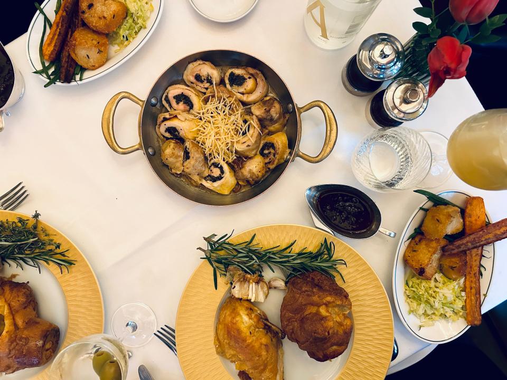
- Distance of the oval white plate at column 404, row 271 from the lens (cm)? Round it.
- 60 cm
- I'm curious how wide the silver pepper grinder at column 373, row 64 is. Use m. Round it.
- 0.06 m
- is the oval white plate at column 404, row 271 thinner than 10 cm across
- no
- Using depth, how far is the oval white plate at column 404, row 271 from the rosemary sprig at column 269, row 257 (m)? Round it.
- 0.19 m
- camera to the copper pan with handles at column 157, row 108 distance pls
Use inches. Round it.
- 24 in
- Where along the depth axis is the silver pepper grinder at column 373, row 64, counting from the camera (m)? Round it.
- 0.56 m
